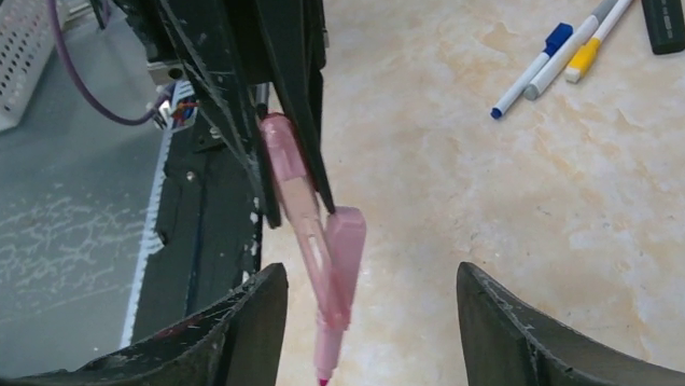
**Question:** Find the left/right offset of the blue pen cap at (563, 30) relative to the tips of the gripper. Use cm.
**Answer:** Right by 15.5 cm

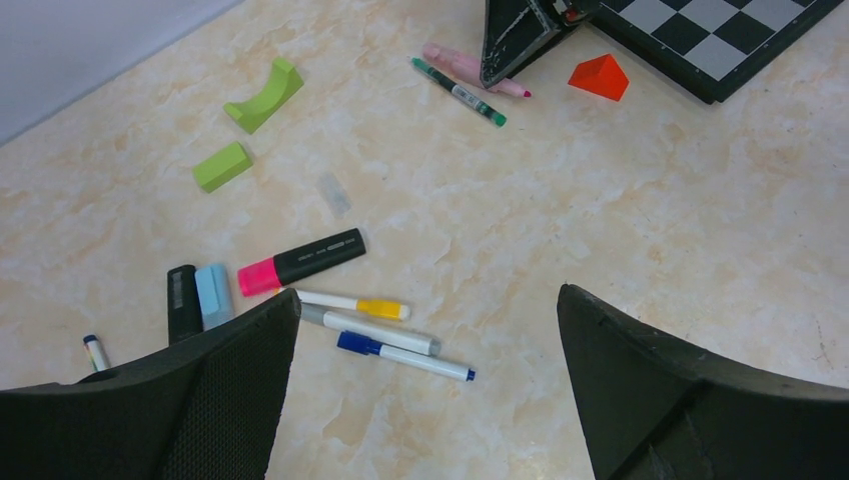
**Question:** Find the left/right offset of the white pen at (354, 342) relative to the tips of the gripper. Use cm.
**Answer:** Left by 5.7 cm

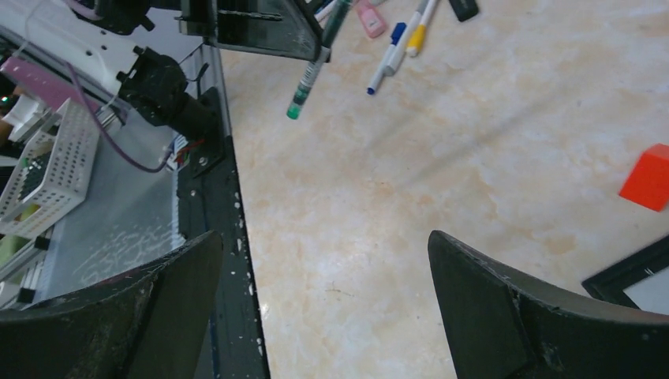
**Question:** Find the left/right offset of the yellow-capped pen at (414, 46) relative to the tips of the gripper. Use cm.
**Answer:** Right by 9.9 cm

